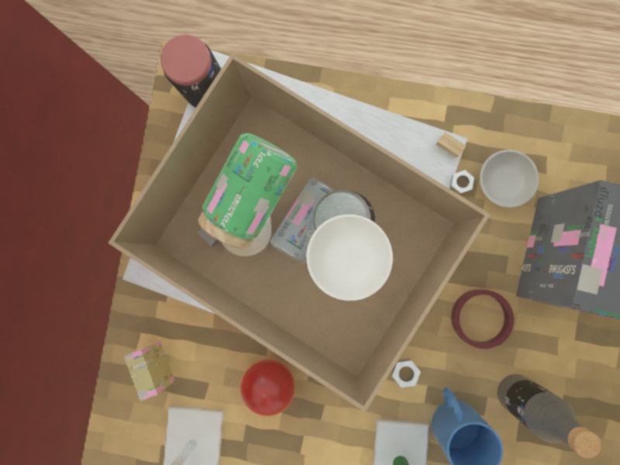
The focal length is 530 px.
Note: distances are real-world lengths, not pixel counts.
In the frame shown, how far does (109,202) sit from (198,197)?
20.23 inches

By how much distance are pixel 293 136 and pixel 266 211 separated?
0.227 m

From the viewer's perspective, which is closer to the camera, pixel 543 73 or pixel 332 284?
pixel 332 284

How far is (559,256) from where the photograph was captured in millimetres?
713

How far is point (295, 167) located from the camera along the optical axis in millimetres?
676

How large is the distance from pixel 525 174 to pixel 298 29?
1041mm

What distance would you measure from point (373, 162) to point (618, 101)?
120.5 cm

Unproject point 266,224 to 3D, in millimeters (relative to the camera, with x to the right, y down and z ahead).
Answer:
(-62, -12, 748)

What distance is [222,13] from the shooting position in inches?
65.18

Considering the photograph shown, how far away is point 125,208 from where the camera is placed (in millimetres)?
1379

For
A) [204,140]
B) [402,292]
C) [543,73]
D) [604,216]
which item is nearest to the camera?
[604,216]

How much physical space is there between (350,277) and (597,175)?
447 millimetres

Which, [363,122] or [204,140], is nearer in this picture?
[204,140]

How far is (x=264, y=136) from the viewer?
2.837 ft

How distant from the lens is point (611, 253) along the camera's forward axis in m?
0.645

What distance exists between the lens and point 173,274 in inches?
28.64

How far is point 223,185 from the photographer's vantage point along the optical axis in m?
0.663

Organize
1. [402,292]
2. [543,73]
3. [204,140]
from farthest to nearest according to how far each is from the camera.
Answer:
[543,73], [402,292], [204,140]

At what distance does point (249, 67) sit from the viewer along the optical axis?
701 millimetres

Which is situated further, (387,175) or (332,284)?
(387,175)

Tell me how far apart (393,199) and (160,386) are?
0.460 meters

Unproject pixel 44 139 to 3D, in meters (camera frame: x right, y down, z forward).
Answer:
(-0.483, -0.169, 0.961)

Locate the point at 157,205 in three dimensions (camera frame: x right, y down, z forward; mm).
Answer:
(-221, -39, 767)
